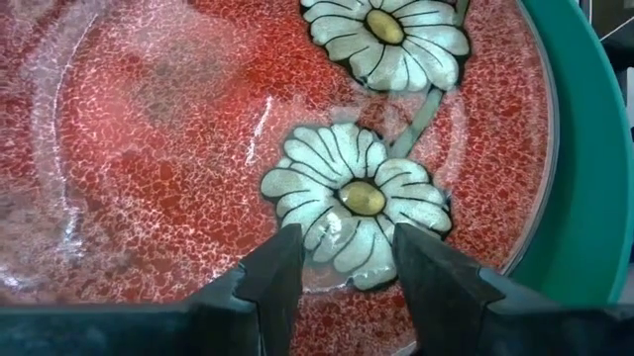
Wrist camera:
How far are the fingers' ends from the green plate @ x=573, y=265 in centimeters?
7.7 cm

